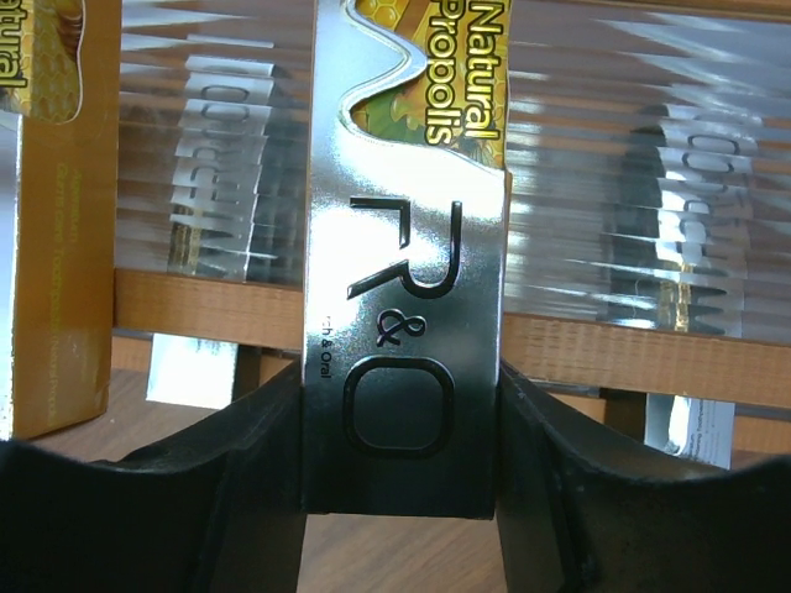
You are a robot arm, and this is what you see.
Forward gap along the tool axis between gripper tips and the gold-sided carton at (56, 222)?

Looks like 1.6 cm.

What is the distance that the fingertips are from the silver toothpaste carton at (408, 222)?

I'd put it at 5.2 cm.

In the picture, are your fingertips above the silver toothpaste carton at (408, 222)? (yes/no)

No.

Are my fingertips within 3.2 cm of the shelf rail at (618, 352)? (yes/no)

No

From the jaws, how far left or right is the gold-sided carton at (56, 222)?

9.1 cm to the left, roughly.

